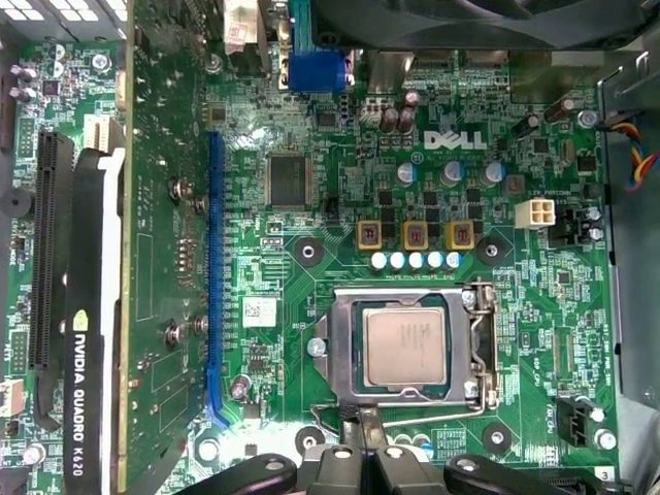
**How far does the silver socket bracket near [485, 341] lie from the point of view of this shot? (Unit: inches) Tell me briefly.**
The distance from the camera to the silver socket bracket near [485, 341] is 6.4 in.

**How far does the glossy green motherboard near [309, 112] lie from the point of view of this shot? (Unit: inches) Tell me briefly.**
The distance from the camera to the glossy green motherboard near [309, 112] is 6.7 in.

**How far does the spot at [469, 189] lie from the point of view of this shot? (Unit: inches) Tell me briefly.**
The distance from the camera to the spot at [469, 189] is 6.7 in.

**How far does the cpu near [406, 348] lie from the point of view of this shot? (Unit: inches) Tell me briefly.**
The distance from the camera to the cpu near [406, 348] is 6.3 in.

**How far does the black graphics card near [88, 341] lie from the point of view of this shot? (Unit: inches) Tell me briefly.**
The distance from the camera to the black graphics card near [88, 341] is 3.6 in.

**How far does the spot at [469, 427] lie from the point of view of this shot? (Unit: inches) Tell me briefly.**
The distance from the camera to the spot at [469, 427] is 6.4 in.

